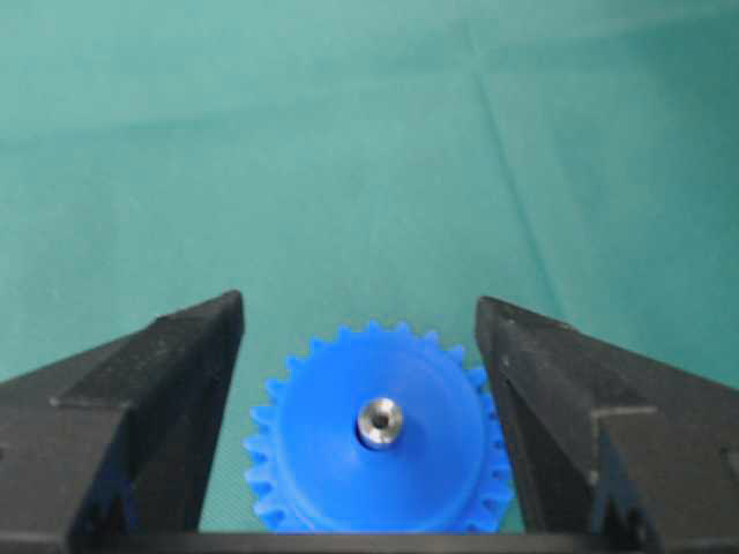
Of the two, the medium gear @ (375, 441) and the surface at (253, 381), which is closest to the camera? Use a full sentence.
For the medium gear @ (375, 441) versus the surface at (253, 381), closer to the camera is the medium gear @ (375, 441).
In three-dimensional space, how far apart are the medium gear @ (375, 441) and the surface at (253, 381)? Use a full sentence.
The surface at (253, 381) lies at a distance from the medium gear @ (375, 441) of about 0.077 m.
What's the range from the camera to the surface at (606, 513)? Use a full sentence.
In this image, the depth of the surface at (606, 513) is roughly 0.096 m.
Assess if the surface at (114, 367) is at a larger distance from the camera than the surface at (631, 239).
no
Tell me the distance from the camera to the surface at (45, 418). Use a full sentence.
From the viewpoint of this photo, the surface at (45, 418) is 0.090 m away.
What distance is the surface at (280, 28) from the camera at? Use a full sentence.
Seen from the camera, the surface at (280, 28) lies at a depth of 0.344 m.
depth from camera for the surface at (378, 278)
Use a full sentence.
The distance between the camera and the surface at (378, 278) comes out to 0.279 m.
